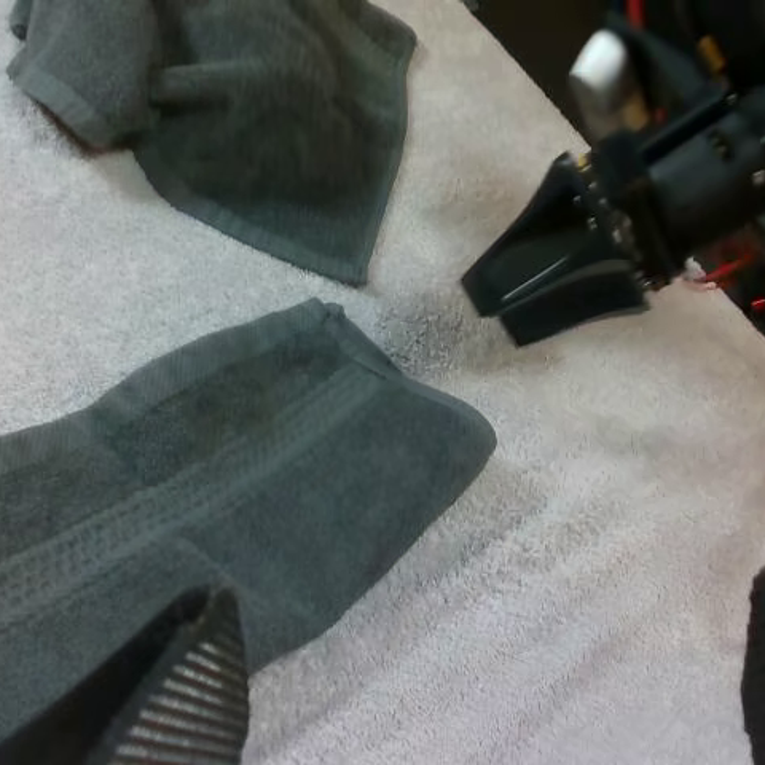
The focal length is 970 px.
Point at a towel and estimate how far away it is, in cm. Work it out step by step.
Position in the image: (258, 112)
Endpoints: (23, 48), (401, 154)
Apparent size = √((401 − 23)² + (154 − 48)²) = 393 px
True size ≈ 22.3 cm
Distance from the camera = focal length × true size ÷ apparent size = 970 × 22.3 ÷ 393 = 55.0 cm
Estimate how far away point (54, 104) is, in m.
0.485
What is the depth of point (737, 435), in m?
0.610
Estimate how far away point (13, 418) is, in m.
0.407
